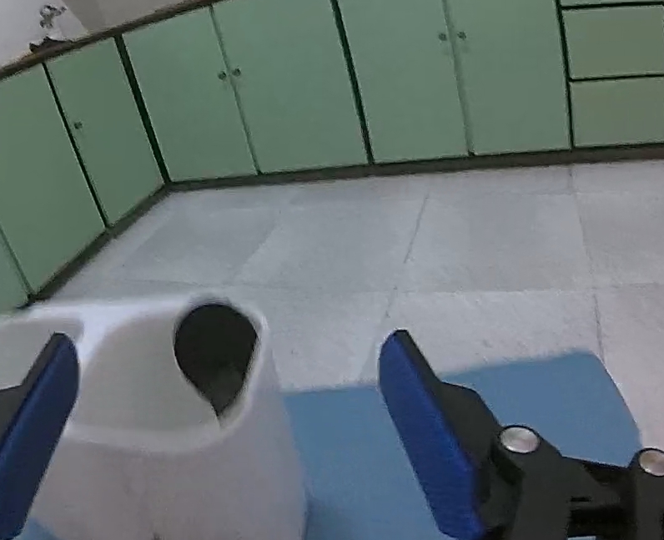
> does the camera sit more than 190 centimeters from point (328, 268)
no
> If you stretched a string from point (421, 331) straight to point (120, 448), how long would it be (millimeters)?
1020 millimeters
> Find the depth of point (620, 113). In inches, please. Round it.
58 inches
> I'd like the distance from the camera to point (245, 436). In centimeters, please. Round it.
16 centimeters
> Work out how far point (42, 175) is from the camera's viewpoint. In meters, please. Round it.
1.53 meters
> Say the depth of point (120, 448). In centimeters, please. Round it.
15 centimeters
